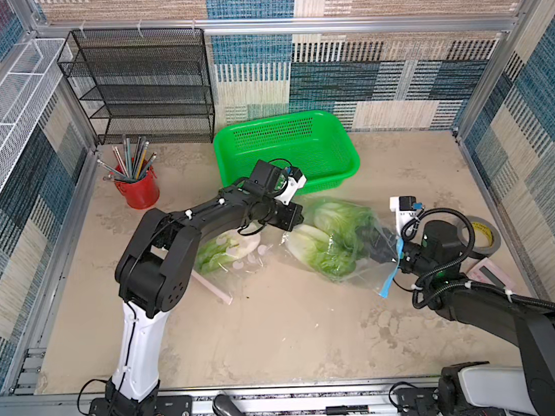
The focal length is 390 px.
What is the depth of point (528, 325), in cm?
46.4
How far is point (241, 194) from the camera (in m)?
0.763
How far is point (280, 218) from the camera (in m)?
0.871
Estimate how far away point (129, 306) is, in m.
0.572
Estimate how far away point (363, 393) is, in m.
0.788
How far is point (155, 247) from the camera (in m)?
0.597
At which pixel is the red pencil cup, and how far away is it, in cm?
(142, 193), 106.0 cm
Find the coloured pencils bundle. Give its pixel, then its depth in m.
(139, 165), 1.024 m
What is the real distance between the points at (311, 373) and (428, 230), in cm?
38.3
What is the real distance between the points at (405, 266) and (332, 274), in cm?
15.6
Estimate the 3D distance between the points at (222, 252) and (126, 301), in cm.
31.1
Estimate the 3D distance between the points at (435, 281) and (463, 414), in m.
0.237
